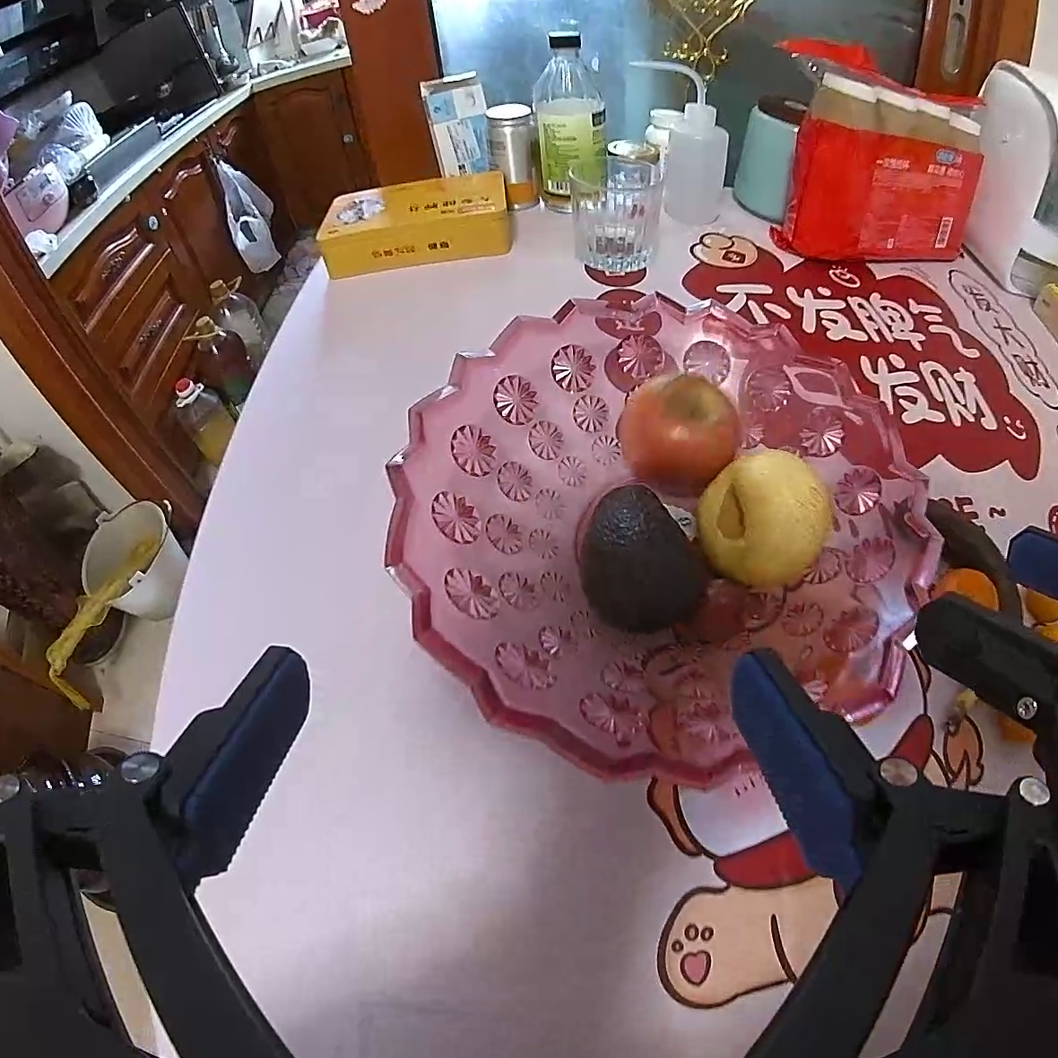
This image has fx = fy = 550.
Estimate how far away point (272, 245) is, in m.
1.48
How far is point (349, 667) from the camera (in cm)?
28.0
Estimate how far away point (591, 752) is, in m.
0.18
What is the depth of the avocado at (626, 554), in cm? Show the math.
Actual span: about 6.6 cm
Edge pixels: (593, 509), (676, 622)
Apparent span = sqrt((676 - 593)^2 + (622 - 509)^2) = 140 px
Distance from the camera = focal length * actual span / apparent span = 550 * 6.6 / 140 = 25.9 cm
